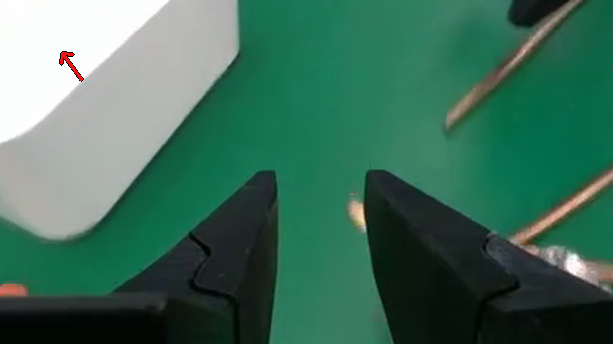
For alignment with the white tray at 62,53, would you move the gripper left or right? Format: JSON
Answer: {"result": "left"}
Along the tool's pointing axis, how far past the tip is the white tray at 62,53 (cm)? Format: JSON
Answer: {"result_cm": 24.4}
